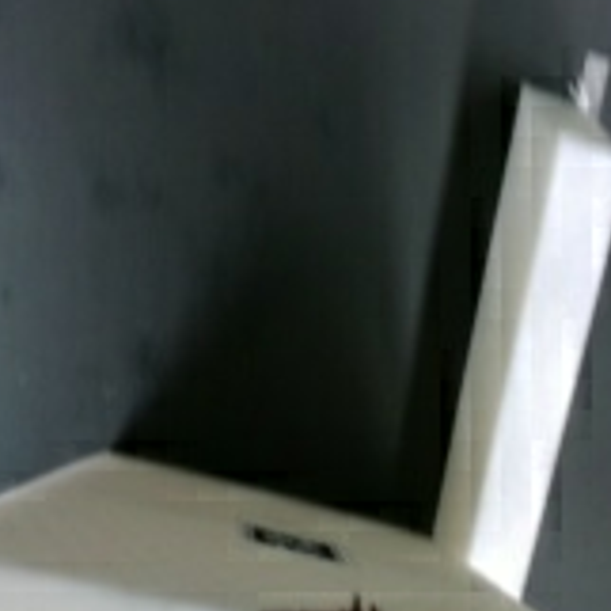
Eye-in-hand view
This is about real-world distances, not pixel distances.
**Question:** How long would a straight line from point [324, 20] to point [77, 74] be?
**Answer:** 74 mm

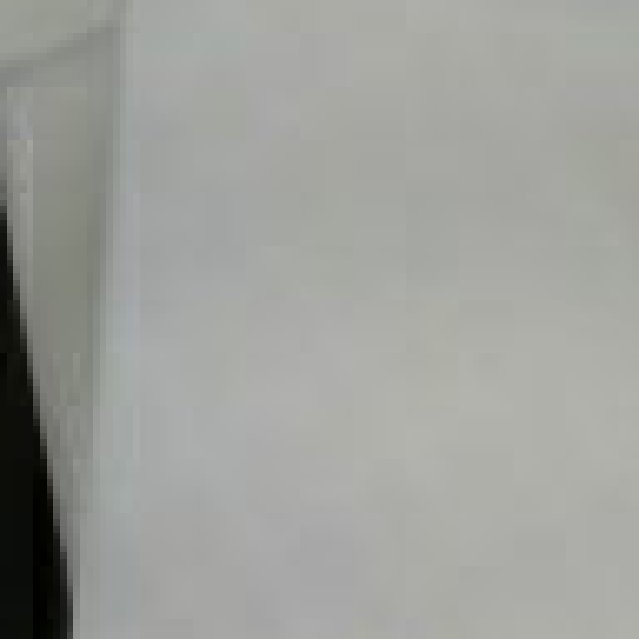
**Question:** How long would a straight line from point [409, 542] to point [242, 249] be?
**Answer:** 18 mm

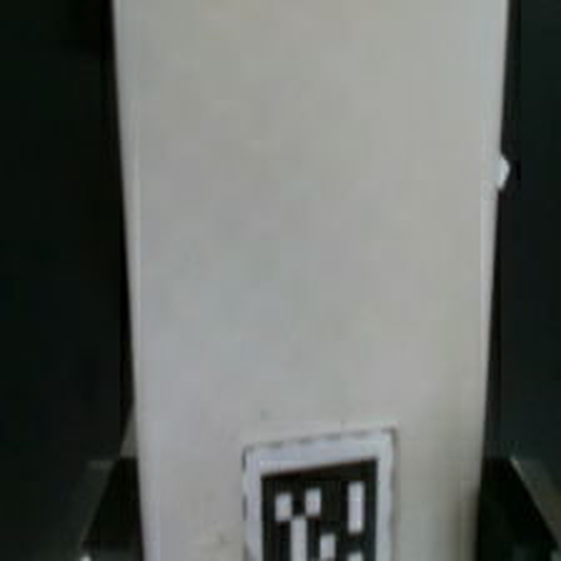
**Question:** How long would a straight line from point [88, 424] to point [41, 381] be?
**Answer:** 27 mm

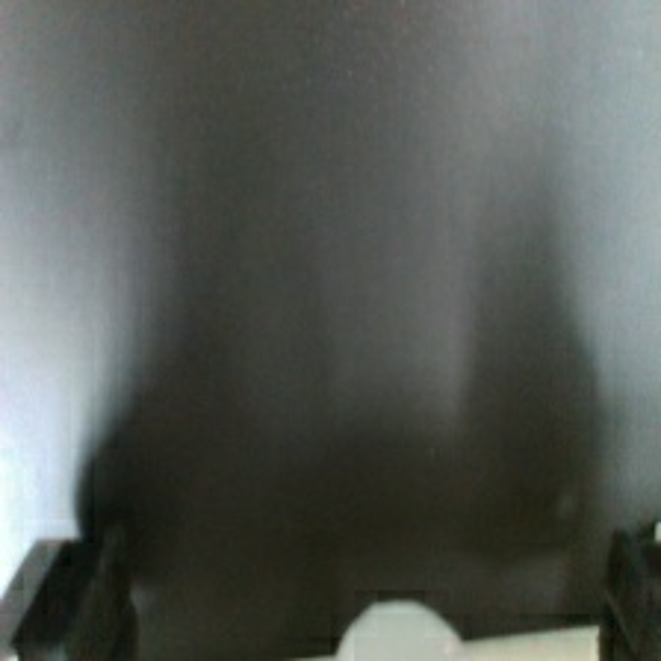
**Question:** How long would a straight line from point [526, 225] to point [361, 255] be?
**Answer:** 28 mm

